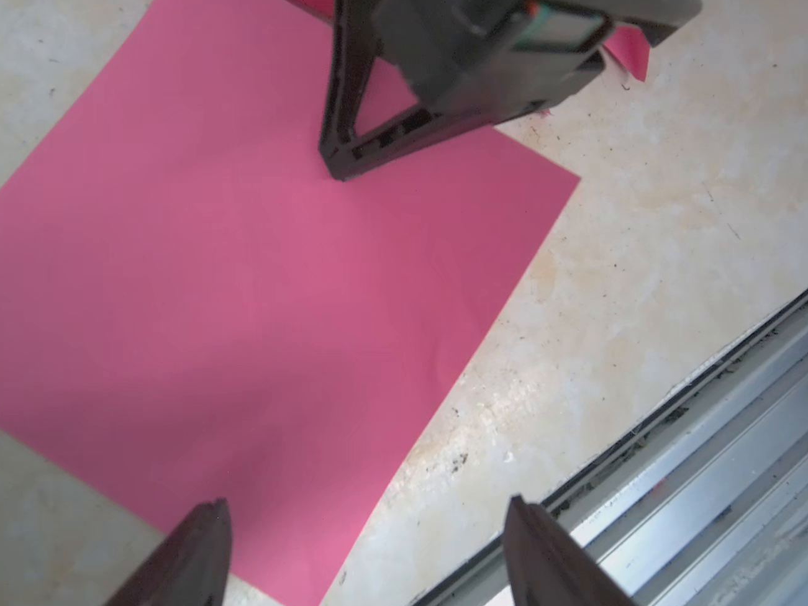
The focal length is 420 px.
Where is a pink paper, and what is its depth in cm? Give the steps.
Location: (211, 321)
Endpoints: (36, 148), (442, 399)
Size in pixels = √((442 − 36)² + (399 − 148)²) = 477 px
True size ≈ 18.9 cm
Distance = focal length × true size ÷ size in pixels = 420 × 18.9 ÷ 477 = 16.6 cm
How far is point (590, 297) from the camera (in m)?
0.203
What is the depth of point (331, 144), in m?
0.148
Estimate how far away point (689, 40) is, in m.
0.235
